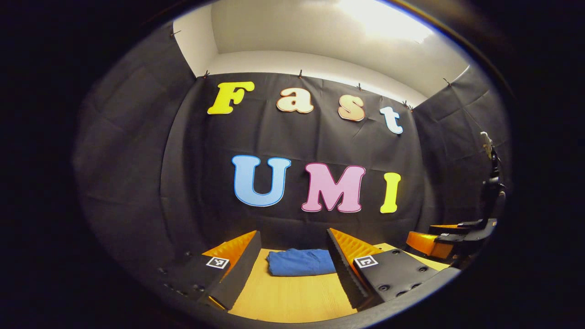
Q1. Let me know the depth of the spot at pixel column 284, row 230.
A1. 719 mm

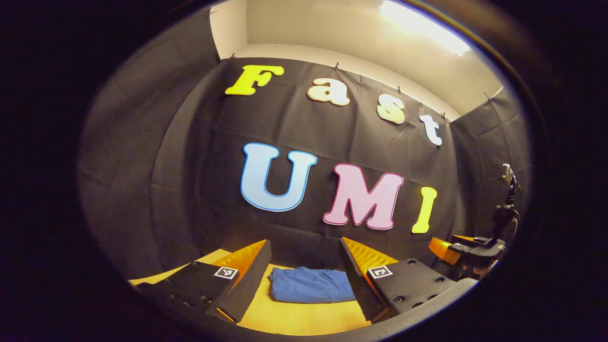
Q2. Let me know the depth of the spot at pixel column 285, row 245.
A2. 563 mm

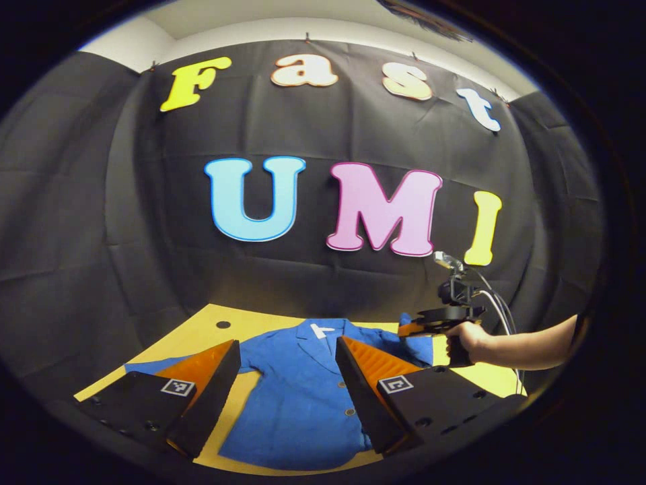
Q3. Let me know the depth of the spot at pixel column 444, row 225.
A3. 562 mm

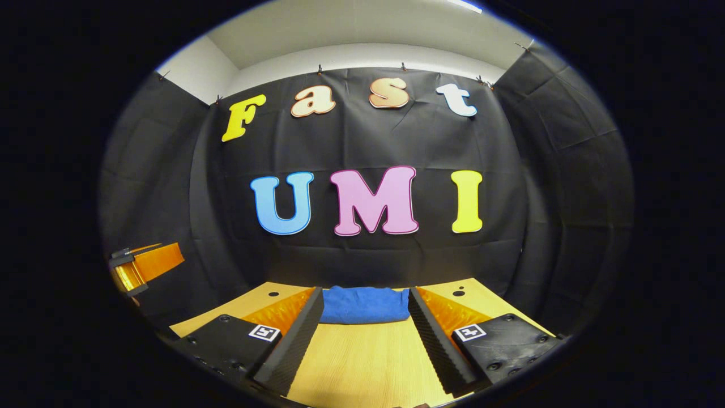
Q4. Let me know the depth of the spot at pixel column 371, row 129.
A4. 711 mm

